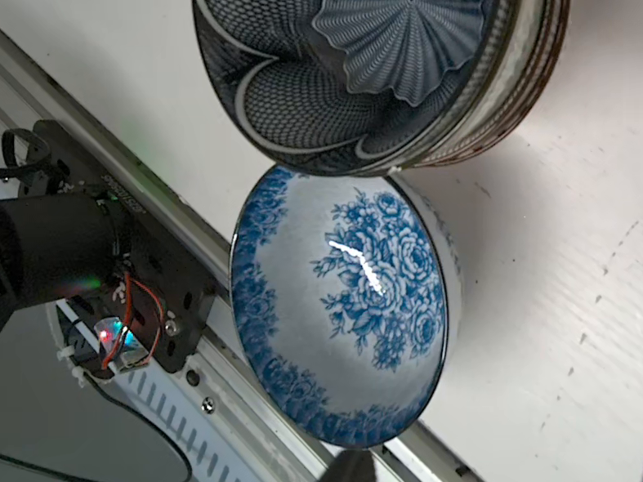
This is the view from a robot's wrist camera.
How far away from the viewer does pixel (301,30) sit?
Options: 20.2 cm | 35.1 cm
20.2 cm
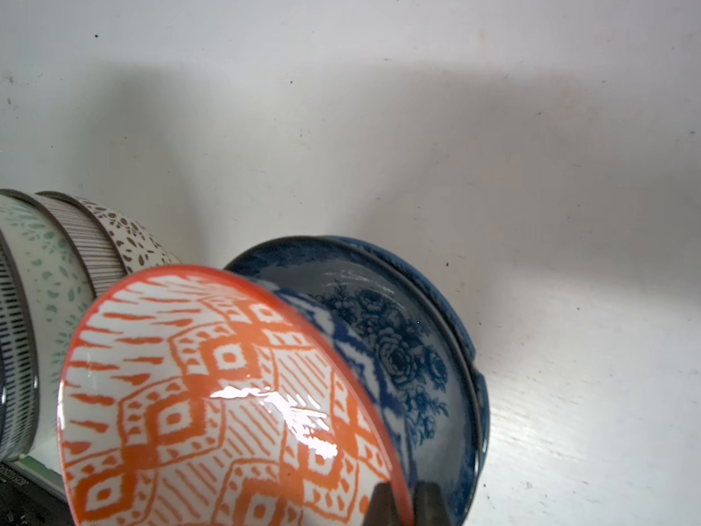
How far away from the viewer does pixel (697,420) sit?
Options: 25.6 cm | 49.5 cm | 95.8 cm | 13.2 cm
13.2 cm
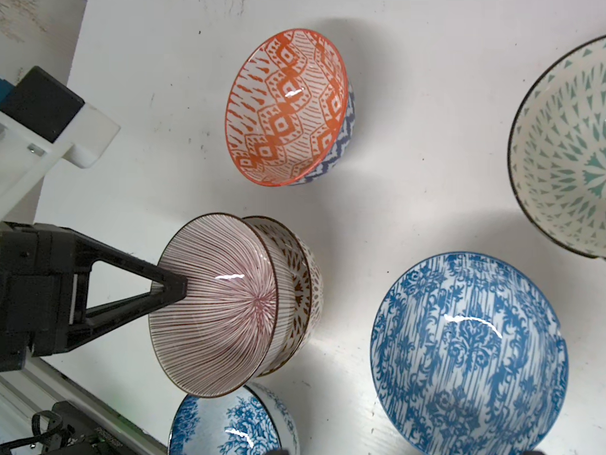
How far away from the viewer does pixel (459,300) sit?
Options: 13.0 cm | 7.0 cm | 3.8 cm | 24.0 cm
24.0 cm
